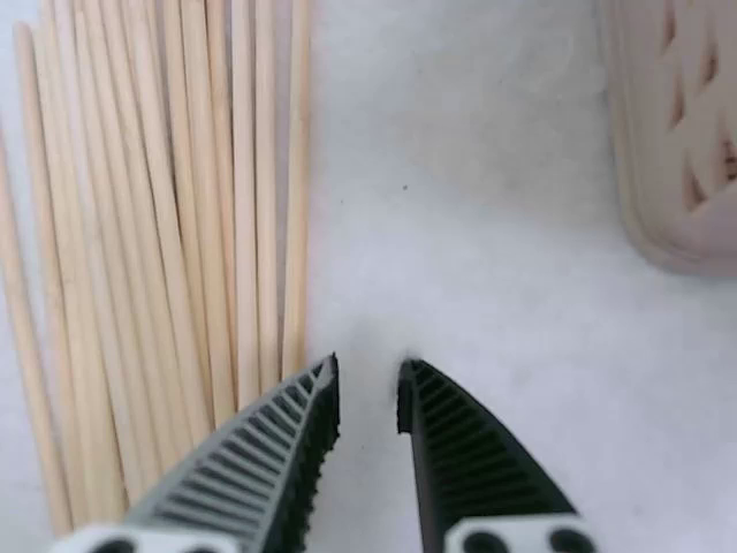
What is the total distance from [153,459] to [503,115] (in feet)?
0.48

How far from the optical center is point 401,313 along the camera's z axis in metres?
0.15

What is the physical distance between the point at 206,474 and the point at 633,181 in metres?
0.12

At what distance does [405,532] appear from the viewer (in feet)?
0.48

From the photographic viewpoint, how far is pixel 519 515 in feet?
0.26

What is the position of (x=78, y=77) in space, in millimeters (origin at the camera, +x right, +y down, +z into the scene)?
(-99, -68, 178)

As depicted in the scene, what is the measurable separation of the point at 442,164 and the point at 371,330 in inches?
2.11

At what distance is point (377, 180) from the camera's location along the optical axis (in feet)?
0.52

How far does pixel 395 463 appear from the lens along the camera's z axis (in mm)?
149

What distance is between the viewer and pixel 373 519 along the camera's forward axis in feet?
0.48

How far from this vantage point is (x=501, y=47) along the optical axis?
0.503ft

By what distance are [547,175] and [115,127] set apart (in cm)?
13.8

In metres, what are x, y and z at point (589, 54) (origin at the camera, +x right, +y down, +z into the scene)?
(0.062, -0.063, 0.147)

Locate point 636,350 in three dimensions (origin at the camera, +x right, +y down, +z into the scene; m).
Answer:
(0.070, 0.019, 0.137)

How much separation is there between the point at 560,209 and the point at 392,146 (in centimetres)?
5.2

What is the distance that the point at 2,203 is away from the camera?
176mm

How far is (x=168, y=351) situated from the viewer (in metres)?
0.16

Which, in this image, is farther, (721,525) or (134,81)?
(134,81)

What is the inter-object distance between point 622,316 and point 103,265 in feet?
0.51
